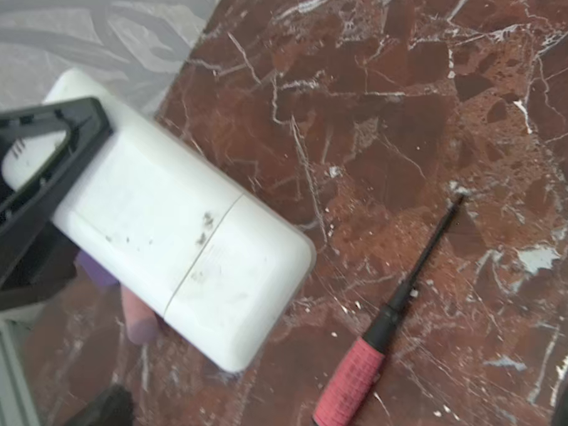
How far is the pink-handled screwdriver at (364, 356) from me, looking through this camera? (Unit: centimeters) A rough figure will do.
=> That's 26cm.
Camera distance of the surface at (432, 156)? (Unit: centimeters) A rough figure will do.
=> Estimated at 30cm.
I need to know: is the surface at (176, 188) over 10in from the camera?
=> No
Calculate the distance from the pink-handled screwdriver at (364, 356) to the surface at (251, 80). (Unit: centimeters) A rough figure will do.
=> Around 34cm.
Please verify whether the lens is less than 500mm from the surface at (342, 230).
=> Yes
